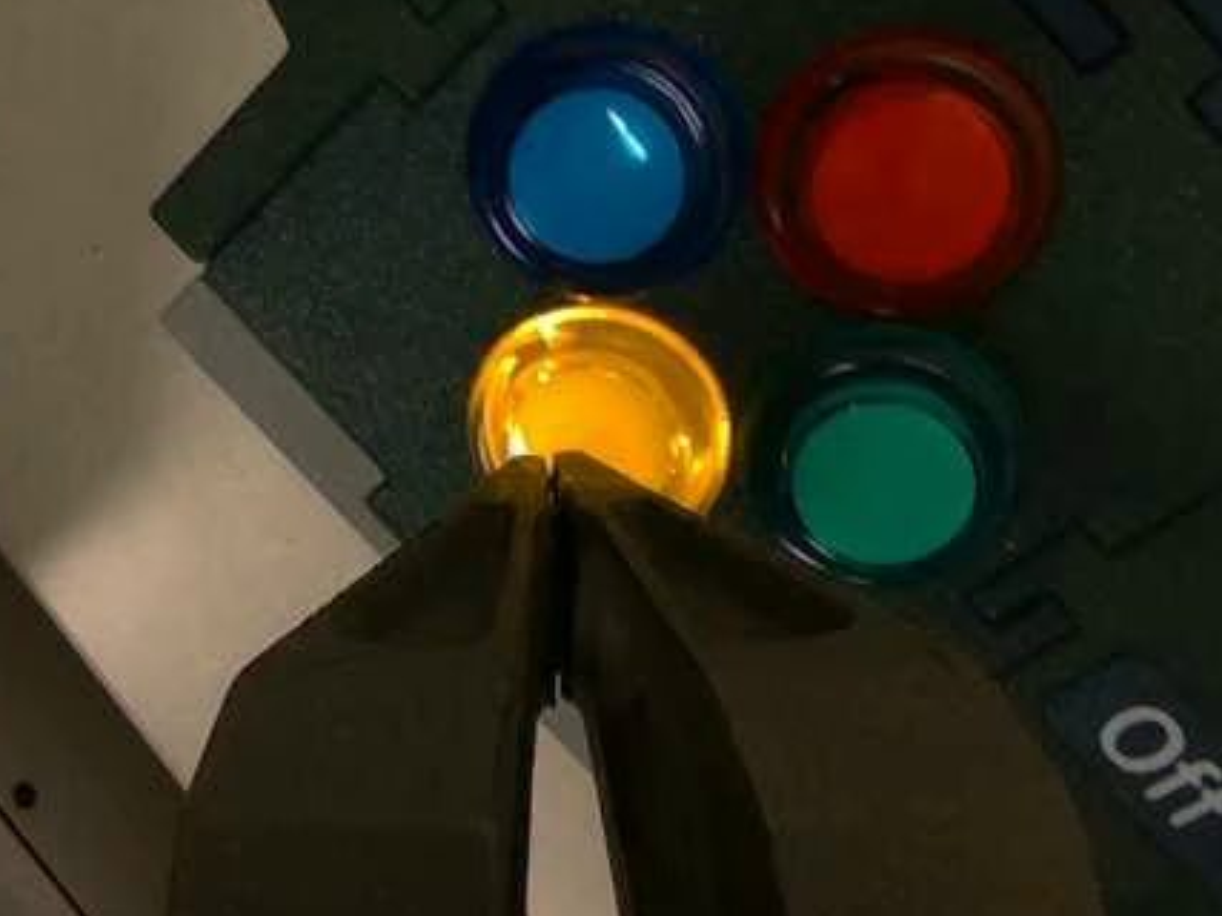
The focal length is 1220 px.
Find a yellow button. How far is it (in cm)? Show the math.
Location: (605, 399)
Edge pixels: (475, 373), (731, 422)
Span in the image = √((731 − 475)² + (422 − 373)²) = 261 px
Real span ≈ 3.2 cm
Distance = focal length × real span / span in the image = 1220 × 3.2 / 261 = 15.0 cm
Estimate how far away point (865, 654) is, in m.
0.084
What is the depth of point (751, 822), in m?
0.069
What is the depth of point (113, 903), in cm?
42.8
